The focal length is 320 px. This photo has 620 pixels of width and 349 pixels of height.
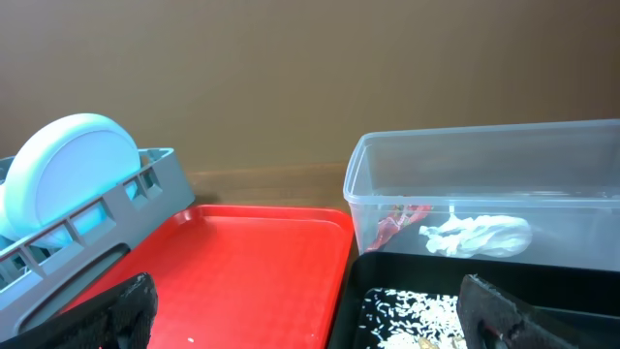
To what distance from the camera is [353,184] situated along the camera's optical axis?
1.124 ft

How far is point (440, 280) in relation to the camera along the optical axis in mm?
302

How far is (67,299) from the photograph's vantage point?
0.364m

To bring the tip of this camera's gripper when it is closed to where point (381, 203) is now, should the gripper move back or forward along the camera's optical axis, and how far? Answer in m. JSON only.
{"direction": "forward", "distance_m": 0.194}

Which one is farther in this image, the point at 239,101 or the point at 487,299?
the point at 239,101

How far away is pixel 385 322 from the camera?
0.289 m

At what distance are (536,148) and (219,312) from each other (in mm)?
420

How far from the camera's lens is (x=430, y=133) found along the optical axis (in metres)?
0.413

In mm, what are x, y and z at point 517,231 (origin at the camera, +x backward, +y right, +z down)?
(-274, 185, 50)

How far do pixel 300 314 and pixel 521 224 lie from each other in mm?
219

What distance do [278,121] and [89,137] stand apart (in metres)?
0.321

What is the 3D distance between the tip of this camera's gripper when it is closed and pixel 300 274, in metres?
0.280

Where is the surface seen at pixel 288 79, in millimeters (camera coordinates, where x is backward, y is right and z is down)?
(-578, -35, -172)

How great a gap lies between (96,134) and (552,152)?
571 millimetres

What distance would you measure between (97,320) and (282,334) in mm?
258

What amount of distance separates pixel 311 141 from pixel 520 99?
368 millimetres

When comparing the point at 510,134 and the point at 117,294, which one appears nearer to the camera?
the point at 117,294

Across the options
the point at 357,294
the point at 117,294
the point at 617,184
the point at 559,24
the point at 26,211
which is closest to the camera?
the point at 117,294

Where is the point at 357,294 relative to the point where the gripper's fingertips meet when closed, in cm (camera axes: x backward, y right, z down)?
(-21.6, 5.1, 8.5)

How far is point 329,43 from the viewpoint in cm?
53.6

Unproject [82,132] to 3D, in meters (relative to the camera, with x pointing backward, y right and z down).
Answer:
(-0.376, -0.271, -0.050)

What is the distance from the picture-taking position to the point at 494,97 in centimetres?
52.5

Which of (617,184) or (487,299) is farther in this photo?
(617,184)

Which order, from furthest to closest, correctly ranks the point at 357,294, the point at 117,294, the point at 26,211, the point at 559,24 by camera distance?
the point at 559,24 > the point at 26,211 > the point at 357,294 > the point at 117,294

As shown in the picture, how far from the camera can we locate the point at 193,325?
1.052 ft

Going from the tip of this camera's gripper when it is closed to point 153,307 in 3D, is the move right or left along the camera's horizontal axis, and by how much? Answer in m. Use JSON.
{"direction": "left", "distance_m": 0.046}

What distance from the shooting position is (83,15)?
593 mm
